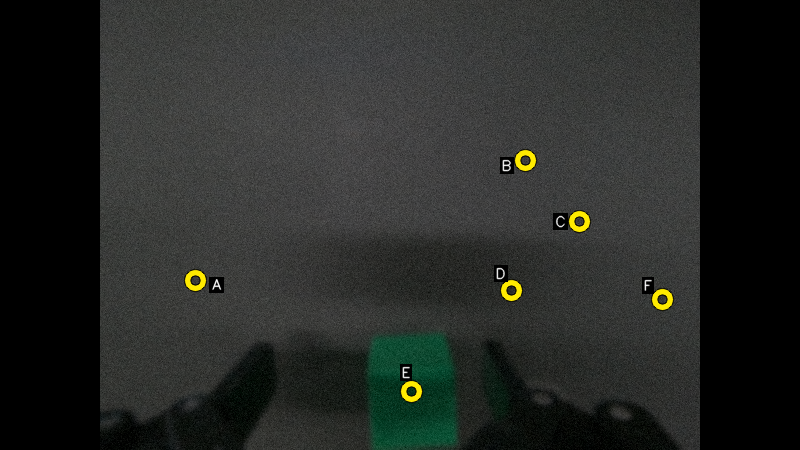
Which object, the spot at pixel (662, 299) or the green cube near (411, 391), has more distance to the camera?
The spot at pixel (662, 299).
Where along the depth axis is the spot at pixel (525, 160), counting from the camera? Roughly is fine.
Approximately 7 inches.
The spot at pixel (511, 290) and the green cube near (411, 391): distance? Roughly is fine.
Approximately 3 inches.
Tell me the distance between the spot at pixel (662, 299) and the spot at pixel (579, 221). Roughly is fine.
Approximately 2 inches.
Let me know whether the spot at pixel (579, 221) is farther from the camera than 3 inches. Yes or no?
Yes.
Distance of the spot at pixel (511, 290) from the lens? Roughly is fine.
Approximately 7 inches.
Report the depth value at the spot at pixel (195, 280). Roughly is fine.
Approximately 7 inches.
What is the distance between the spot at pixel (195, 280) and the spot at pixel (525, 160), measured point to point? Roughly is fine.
Approximately 7 inches.
